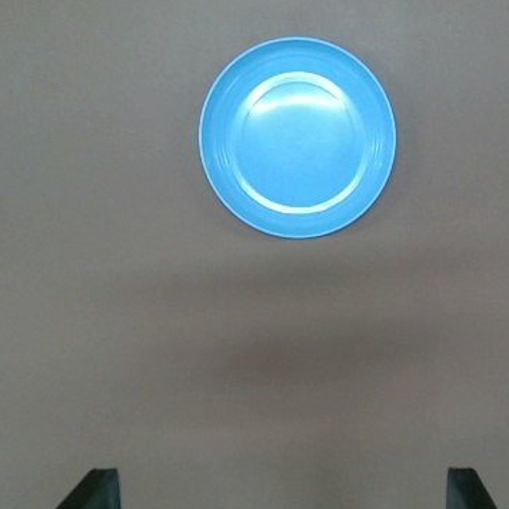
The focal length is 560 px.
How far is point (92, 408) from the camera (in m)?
0.642
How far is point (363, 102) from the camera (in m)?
0.561
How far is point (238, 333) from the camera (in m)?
0.624
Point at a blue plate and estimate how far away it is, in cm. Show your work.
Position in the image: (298, 122)
Edges: (297, 37), (297, 238)
Span in the image = 238 - 37 = 201 px
True span ≈ 19.8 cm
Depth = focal length · true span / span in the image = 560 · 19.8 / 201 = 55.2 cm
